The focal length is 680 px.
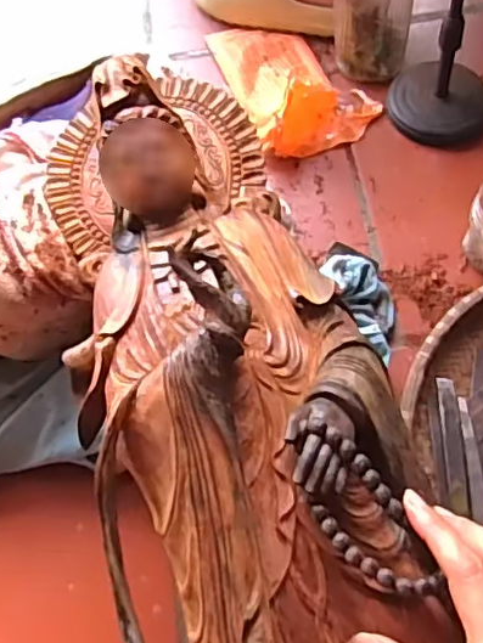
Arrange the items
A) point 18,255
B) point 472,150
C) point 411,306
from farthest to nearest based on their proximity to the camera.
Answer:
point 472,150 → point 411,306 → point 18,255

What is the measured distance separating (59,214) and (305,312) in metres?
0.227

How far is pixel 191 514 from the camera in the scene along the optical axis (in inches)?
14.09

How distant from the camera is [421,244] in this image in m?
0.667

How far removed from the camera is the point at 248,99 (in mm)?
748

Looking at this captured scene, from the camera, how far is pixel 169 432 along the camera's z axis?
0.362 metres

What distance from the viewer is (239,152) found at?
539mm

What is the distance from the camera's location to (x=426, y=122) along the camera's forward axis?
2.353ft

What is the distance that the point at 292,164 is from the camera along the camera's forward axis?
726 millimetres

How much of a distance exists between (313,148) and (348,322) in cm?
33.8

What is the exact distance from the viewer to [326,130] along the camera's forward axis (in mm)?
745

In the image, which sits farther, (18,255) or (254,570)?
(18,255)

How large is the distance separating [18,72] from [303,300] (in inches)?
23.01

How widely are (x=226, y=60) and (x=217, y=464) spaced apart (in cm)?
58.2

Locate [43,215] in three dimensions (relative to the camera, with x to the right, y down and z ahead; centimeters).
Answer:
(-15.7, -8.4, 53.9)

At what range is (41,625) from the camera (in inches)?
22.42

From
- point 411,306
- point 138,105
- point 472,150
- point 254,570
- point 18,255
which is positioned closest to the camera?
point 254,570

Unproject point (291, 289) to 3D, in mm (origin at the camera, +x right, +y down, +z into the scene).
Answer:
(32, -21, 439)

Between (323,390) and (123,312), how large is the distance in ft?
0.460

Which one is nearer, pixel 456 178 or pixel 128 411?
pixel 128 411

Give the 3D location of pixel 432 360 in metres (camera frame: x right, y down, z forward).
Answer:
(0.168, 0.034, 0.598)

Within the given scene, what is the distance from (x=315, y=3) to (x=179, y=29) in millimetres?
182

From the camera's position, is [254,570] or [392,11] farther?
[392,11]
